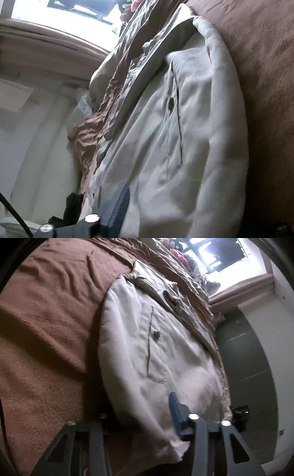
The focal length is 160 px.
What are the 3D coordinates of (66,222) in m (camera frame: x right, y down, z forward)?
(-0.295, 0.341, 0.437)

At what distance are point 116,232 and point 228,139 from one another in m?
0.076

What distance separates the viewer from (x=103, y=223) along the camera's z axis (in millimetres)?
70

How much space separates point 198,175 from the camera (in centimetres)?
8.8

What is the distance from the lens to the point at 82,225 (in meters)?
0.067

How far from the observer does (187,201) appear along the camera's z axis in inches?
3.33

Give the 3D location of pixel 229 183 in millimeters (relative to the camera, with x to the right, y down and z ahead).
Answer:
(36, 27, 61)

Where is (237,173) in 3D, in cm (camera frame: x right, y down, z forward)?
(4.1, 2.4, 6.2)

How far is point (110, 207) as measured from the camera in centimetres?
8.5

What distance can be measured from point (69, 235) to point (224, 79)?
0.407 ft

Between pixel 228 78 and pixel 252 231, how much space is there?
0.088 metres

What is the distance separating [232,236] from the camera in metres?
0.049

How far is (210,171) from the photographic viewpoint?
0.068 m

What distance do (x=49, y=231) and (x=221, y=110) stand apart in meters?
0.115

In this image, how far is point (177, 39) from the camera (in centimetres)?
20.9

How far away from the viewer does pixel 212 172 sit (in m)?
0.067
